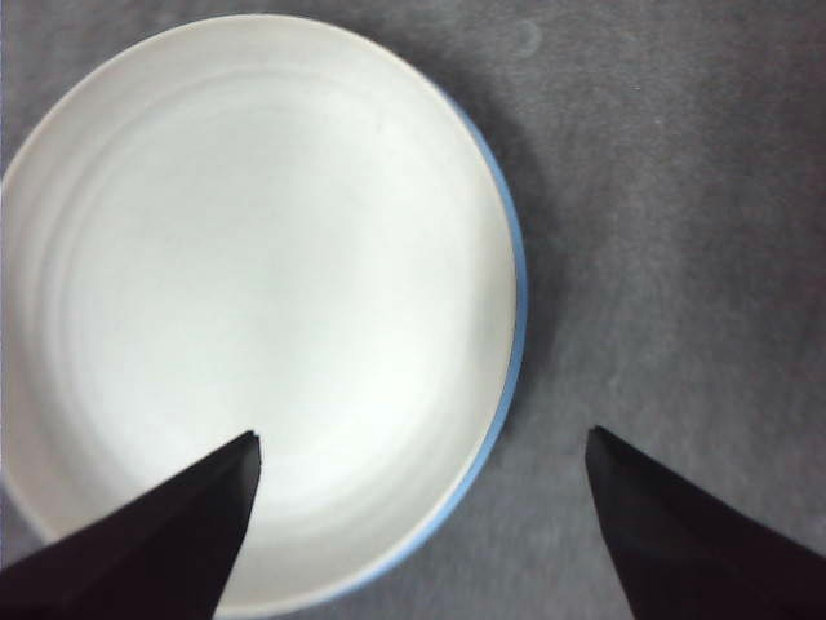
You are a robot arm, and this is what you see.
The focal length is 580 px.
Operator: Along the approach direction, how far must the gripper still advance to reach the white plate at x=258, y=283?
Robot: Roughly 5 inches
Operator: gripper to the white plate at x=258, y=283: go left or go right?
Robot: Left
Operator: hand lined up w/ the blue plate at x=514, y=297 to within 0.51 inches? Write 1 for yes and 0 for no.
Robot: 0
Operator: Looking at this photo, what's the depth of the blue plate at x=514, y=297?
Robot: Roughly 7 inches
